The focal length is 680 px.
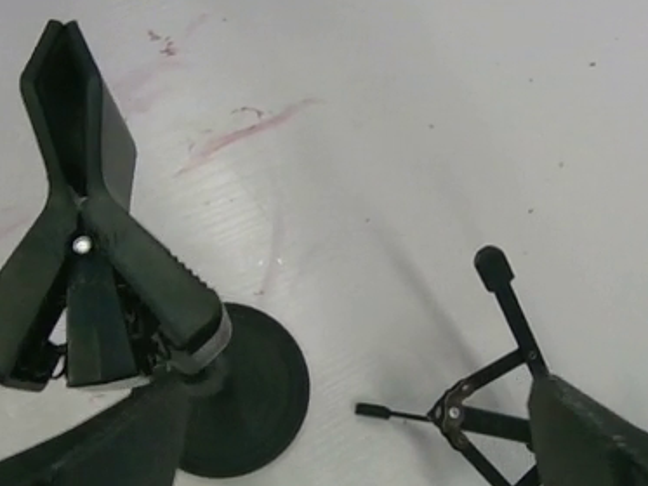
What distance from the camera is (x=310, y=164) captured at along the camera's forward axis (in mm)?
484

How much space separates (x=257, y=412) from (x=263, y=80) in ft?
0.764

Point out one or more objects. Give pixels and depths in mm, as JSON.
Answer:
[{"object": "small folding tripod", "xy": [494, 422], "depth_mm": 359}]

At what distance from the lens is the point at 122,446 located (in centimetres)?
11.6

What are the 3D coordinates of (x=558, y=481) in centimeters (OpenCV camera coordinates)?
(4.4, 4.5, 12.2)

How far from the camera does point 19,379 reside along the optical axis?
0.470ft

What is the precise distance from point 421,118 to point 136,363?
38.3 cm

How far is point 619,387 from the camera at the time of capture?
1.479 feet

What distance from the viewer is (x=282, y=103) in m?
0.496

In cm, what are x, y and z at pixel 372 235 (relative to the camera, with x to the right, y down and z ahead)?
(3.4, -0.5, 47.2)

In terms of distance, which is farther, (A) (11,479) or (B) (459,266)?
(B) (459,266)

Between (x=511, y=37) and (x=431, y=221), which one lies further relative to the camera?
(x=511, y=37)

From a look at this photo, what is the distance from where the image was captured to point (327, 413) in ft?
1.432

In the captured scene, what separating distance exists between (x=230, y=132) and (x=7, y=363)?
0.361 metres

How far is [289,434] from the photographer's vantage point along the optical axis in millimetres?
425

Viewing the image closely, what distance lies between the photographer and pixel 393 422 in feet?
1.433
